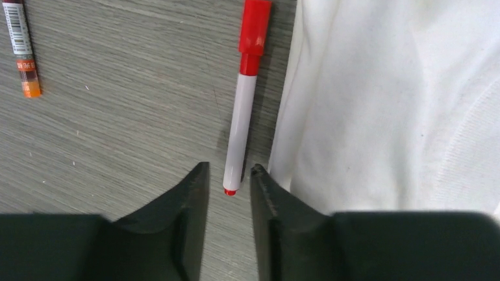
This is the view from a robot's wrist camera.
fingertips → the red cap @ x=254, y=24:
7.3cm
the white pen @ x=242, y=115 offset left or right:
Right by 0.8cm
the white cloth @ x=403, y=93 lateral displacement:
Right by 6.4cm
TCP to the white pen @ x=242, y=115 along tool axis:
1.8cm
